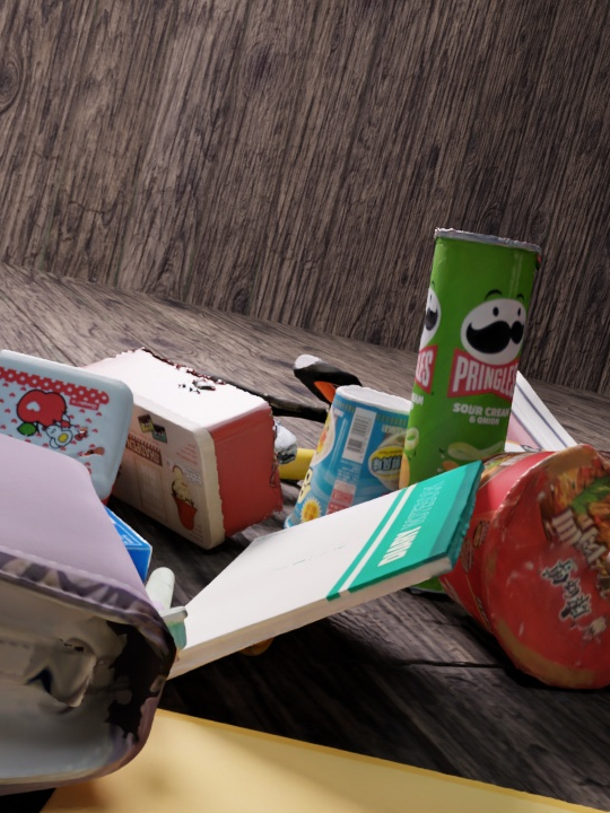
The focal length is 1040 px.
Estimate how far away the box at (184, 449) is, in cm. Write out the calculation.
Opposite edges: (185, 367), (185, 538)
Physical span across the view ~ 11.6 cm
Span in pixels = 538 - 367 = 171 px
Depth = focal length * physical span / span in pixels = 1040 * 11.6 / 171 = 70.5 cm
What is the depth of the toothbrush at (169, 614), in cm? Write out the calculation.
Opposite edges: (154, 569), (186, 646)
Physical span across the view ~ 3.8 cm
Span in pixels = sqrt((186 - 154)**2 + (646 - 569)**2) = 83 px
Depth = focal length * physical span / span in pixels = 1040 * 3.8 / 83 = 47.6 cm
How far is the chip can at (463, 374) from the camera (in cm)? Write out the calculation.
Opposite edges: (463, 231), (424, 481)
Physical span across the view ~ 16.9 cm
Span in pixels = sqrt((463 - 424)**2 + (481 - 231)**2) = 253 px
Depth = focal length * physical span / span in pixels = 1040 * 16.9 / 253 = 69.5 cm
